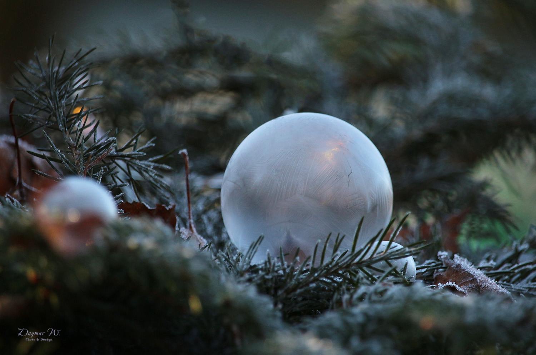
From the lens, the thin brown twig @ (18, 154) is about 33 centimeters away.
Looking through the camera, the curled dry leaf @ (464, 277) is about 32 centimeters away.
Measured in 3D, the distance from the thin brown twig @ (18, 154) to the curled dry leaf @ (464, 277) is 20 centimeters.
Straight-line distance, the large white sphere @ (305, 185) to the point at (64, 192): 11 centimeters.
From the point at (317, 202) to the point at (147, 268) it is 10 centimeters.
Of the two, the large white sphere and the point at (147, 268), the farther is the large white sphere.
